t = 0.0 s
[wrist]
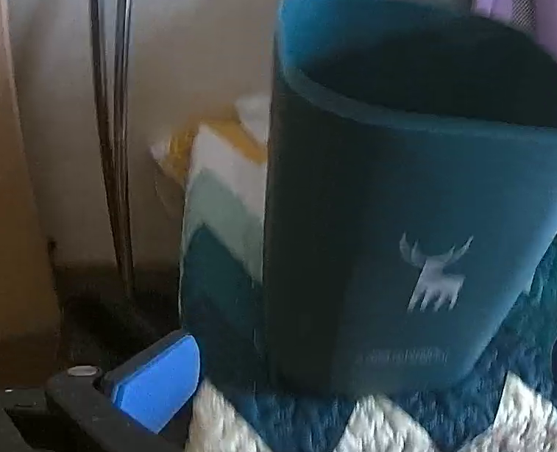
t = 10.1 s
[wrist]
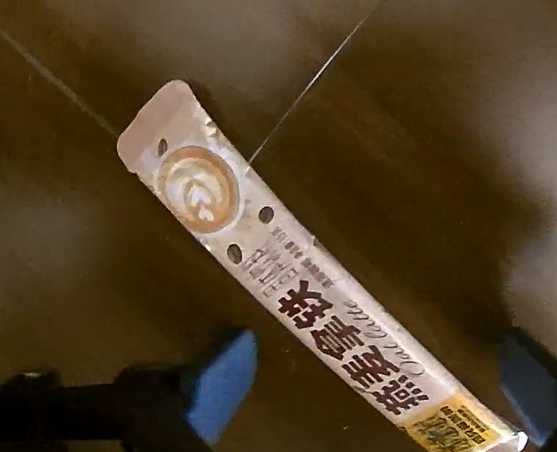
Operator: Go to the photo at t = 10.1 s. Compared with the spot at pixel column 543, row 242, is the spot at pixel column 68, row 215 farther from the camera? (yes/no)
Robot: Yes.
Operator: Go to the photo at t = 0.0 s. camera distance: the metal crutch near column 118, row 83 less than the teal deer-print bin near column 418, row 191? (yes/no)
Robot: No.
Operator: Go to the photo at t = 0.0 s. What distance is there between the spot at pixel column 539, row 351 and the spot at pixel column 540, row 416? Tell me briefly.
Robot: Roughly 3.0 inches in a straight line.
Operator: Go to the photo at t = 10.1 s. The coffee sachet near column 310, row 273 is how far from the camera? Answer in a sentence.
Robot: The depth is 5.6 inches.
